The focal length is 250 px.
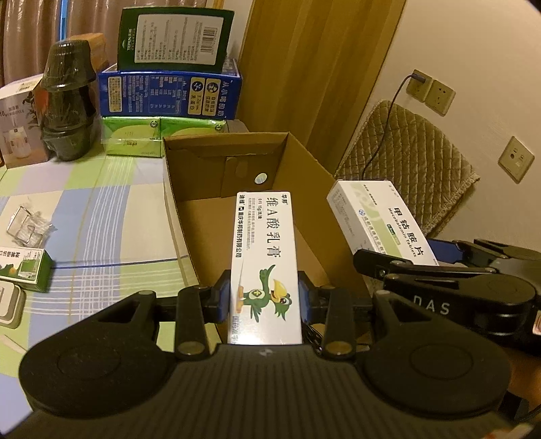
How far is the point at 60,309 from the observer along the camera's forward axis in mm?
234

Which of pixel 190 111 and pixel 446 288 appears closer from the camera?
pixel 446 288

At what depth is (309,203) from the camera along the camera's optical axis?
0.40 metres

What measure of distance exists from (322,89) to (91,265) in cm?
77.5

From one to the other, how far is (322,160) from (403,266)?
34.95 inches

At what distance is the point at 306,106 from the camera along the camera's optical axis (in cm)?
75.9

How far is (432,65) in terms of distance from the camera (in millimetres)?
543

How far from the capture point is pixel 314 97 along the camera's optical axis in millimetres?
743

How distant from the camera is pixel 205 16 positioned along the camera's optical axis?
321 millimetres

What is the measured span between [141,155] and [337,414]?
1.823 feet

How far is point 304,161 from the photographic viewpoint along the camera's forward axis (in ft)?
1.29

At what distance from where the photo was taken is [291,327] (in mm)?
119

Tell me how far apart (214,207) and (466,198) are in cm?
65.6

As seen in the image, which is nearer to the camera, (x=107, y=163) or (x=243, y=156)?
(x=243, y=156)

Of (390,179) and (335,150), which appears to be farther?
(335,150)

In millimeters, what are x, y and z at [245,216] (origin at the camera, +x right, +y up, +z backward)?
(-13, -1, -166)

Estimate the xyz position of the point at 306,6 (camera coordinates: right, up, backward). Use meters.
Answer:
(0.111, 0.566, -0.505)

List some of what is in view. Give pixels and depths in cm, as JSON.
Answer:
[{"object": "narrow white ointment box", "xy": [264, 257], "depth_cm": 14.6}, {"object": "tablet box", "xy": [379, 216], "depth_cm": 20.2}, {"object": "checked tablecloth", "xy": [101, 216], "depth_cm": 35.9}, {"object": "open cardboard box", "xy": [314, 176], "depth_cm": 37.7}]
